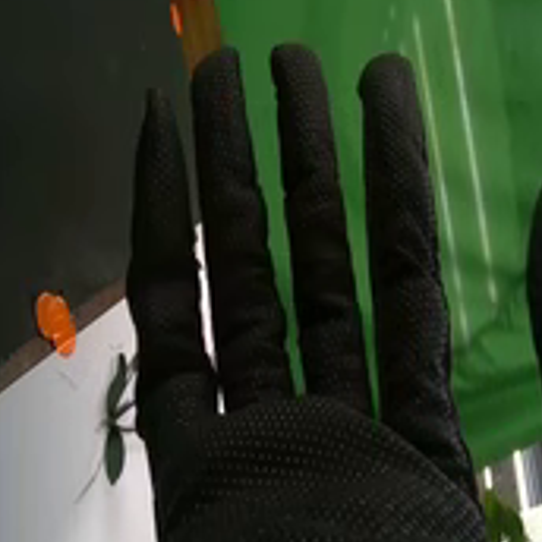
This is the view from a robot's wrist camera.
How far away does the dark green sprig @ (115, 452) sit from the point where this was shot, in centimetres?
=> 21 centimetres, roughly.
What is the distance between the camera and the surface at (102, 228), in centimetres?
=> That's 22 centimetres.
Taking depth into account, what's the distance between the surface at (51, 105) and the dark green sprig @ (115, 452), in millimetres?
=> I get 113 millimetres.
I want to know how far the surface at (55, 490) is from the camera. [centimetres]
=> That's 17 centimetres.
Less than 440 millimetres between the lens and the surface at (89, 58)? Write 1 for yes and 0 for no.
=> 1
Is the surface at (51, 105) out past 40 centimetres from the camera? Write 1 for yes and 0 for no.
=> 0
